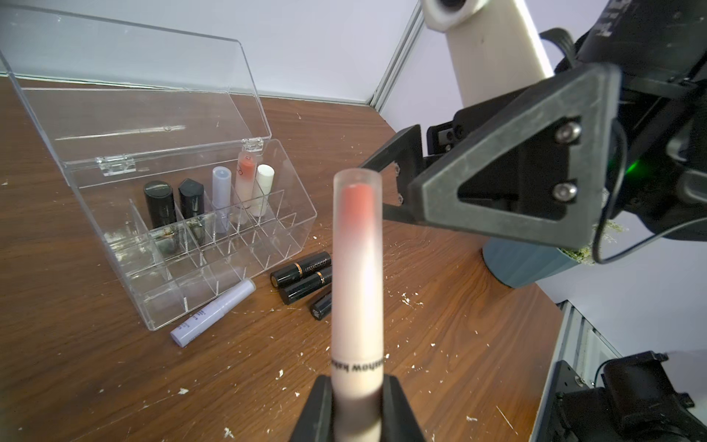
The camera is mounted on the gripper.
### Estimate how far from the lens pixel column 438, row 336 is. Use centimetres. Round it.
36

### Can you tell how far pixel column 534, row 239 is from the camera? Use centimetres. Round it.
10

### Calculate the distance from pixel column 354, row 363 to pixel column 438, row 336. Use centimetres. Round it.
32

### Which lies at the greater depth: pixel column 355, row 125 or pixel column 599, row 70?
pixel column 355, row 125

### Could you estimate how far pixel column 533, row 378 is from the camera? Use centimetres. Round it.
40

### Estimate depth: pixel column 354, row 363. Use centimetres. Round it.
8

### Say the depth of pixel column 611, row 114. Use centimetres. Round it.
9

